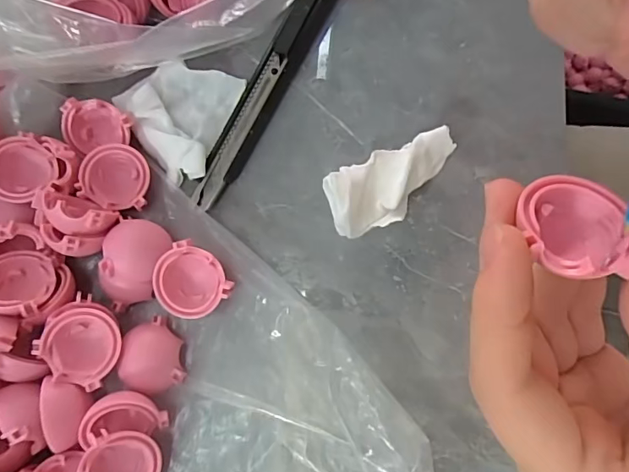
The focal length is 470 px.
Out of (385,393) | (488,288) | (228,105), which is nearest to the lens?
(488,288)

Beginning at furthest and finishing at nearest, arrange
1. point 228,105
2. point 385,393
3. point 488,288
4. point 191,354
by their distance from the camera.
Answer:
point 228,105 → point 191,354 → point 385,393 → point 488,288

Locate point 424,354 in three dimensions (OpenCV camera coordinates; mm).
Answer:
(45, 48, 193)

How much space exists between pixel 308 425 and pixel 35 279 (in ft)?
0.43

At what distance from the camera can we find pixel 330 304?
0.20 metres

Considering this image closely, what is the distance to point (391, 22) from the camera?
0.746ft

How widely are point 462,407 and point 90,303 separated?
158 mm

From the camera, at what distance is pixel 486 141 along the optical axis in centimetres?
20.8

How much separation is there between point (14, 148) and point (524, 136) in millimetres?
227

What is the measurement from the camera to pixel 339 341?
0.611 ft

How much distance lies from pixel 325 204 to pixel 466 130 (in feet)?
0.23

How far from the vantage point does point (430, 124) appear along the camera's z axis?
0.701 feet

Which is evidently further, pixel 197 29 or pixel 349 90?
pixel 349 90

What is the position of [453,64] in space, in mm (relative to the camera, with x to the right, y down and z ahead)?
(64, -79, 218)

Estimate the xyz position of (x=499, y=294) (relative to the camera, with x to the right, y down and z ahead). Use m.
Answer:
(0.045, 0.014, 0.114)

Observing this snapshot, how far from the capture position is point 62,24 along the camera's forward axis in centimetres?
18.8

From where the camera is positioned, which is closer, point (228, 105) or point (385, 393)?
point (385, 393)

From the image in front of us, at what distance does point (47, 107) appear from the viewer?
0.719 ft

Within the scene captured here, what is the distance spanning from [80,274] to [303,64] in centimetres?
14.3

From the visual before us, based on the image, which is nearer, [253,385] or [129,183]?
[253,385]

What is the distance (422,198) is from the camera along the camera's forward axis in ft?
0.68

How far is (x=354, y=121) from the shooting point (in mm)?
219

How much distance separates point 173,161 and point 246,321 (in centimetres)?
7.9
